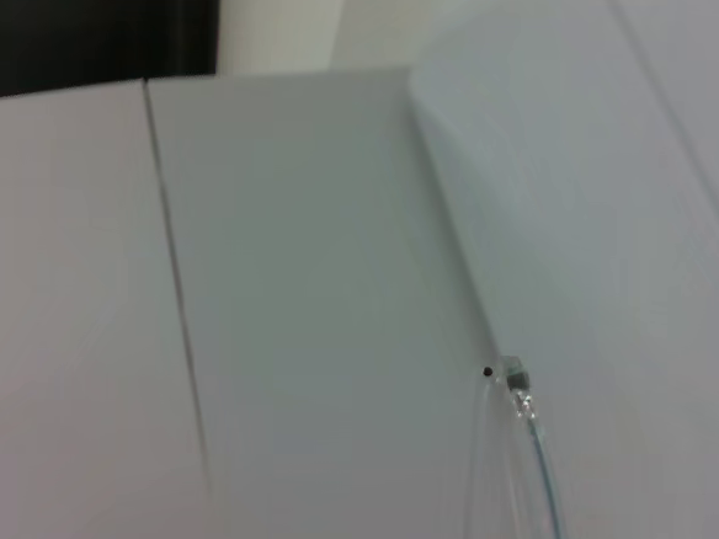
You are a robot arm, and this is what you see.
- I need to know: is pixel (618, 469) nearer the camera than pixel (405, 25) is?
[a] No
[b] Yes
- [b] Yes
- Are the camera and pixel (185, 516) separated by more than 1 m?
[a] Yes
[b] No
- [b] No
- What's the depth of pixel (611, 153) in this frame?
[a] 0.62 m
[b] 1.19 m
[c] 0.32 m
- [a] 0.62 m
